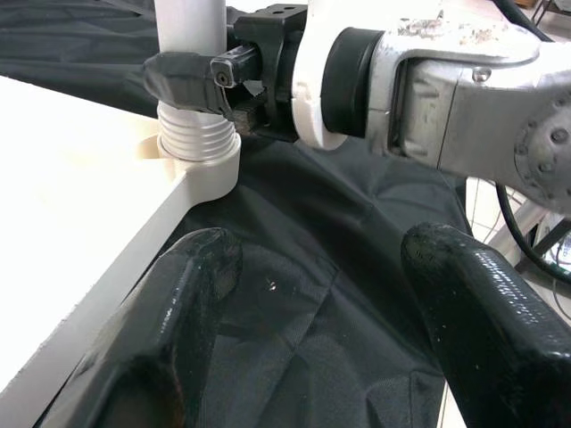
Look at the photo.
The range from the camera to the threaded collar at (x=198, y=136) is 8.2 inches.
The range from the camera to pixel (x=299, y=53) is 5.4 inches.
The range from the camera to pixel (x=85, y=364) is 2.3 inches.
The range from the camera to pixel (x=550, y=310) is 2.3 inches.
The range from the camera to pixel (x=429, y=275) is 3.2 inches.
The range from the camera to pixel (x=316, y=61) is 5.3 inches.
